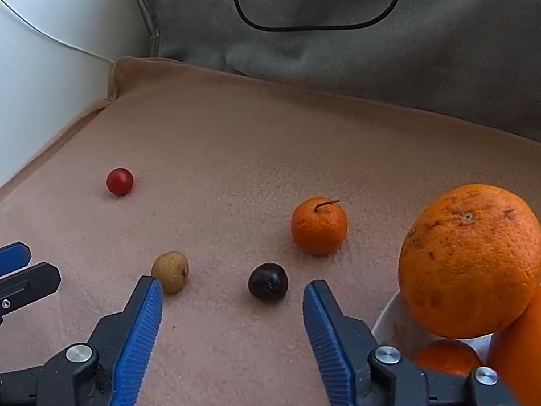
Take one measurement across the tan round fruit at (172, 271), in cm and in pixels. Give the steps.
Real size: about 2.5 cm
Opposite edges: (160, 255), (183, 286)
Size in the image = sqrt((183 - 160)^2 + (286 - 255)^2) = 39 px
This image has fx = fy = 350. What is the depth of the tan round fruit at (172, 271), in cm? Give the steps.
Distance = focal length * real size / size in the image = 350 * 2.5 / 39 = 22.4 cm
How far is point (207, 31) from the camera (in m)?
0.39
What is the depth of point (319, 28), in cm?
24.6
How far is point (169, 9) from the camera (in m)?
0.39
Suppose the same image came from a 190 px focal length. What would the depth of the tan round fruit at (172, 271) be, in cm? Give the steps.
Distance = focal length * real size / size in the image = 190 * 2.5 / 39 = 12.2 cm
